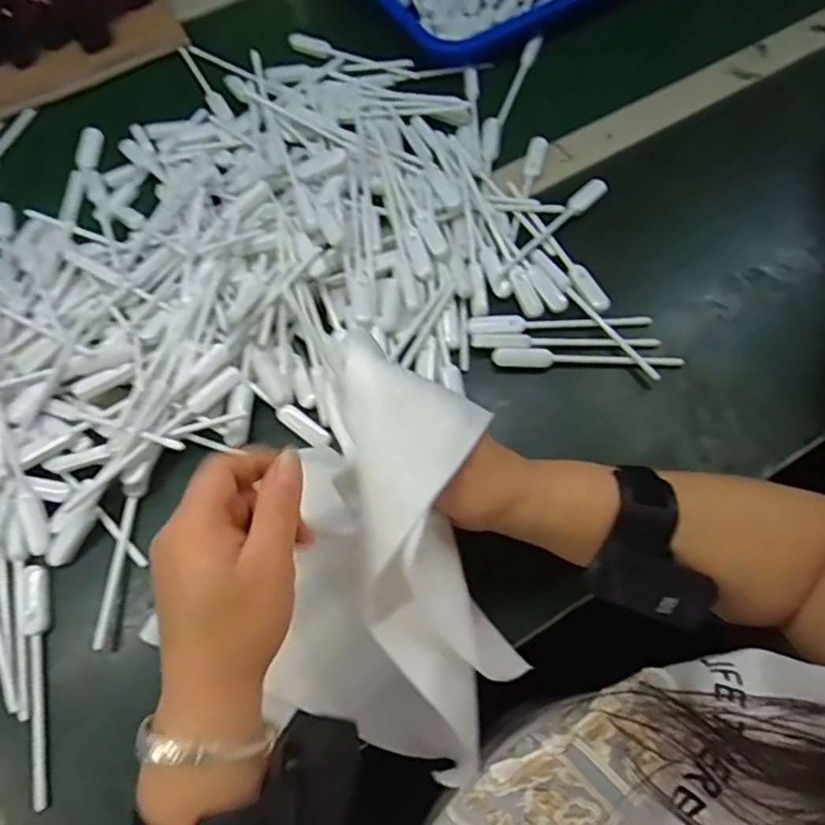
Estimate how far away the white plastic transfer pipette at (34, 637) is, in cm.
38.8
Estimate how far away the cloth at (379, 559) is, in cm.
36.0
